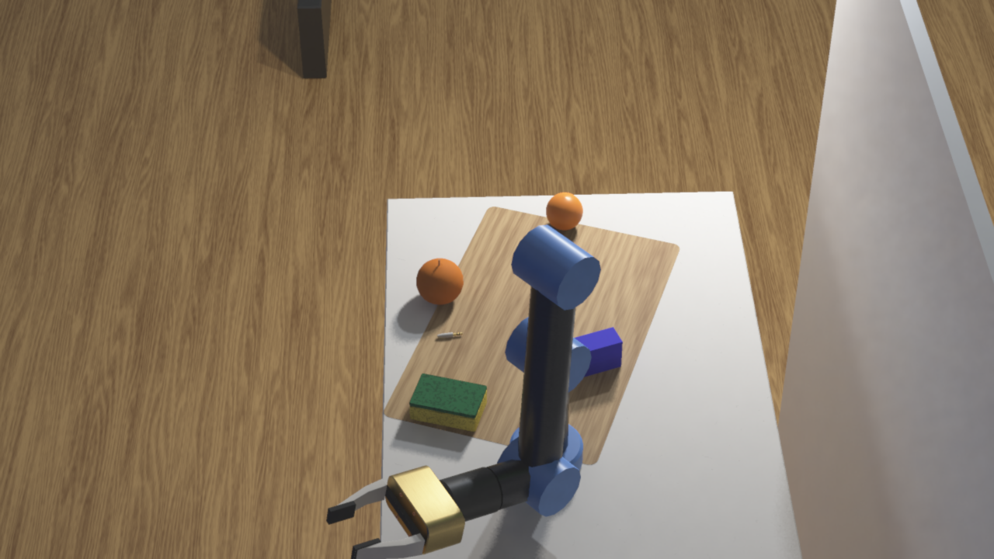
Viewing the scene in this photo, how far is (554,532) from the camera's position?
2.446 metres

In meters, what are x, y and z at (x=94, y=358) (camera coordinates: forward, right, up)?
(3.929, -0.832, -0.163)

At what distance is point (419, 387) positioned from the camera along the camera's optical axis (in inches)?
102.20

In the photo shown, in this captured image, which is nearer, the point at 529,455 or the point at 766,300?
the point at 529,455

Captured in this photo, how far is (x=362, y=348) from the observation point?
394.7cm

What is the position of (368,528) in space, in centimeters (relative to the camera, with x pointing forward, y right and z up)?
(358.7, -24.2, -47.0)

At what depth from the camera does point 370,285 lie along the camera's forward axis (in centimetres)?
409.1

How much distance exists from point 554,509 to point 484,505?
10.8 centimetres

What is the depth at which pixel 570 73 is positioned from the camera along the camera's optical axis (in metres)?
4.659

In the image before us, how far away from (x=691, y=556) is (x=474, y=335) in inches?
19.43

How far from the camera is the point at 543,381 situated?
2341 millimetres

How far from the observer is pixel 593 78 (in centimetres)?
464.2

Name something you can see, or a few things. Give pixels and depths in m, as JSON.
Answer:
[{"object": "ball", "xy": [564, 211], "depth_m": 2.848}, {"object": "sponge", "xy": [448, 402], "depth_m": 2.574}]

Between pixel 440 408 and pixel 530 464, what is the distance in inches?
8.78

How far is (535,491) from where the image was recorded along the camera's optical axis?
2.375 meters

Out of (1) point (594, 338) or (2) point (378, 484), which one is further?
(1) point (594, 338)

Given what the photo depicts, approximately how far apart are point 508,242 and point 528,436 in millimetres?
553

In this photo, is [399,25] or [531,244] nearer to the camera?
[531,244]
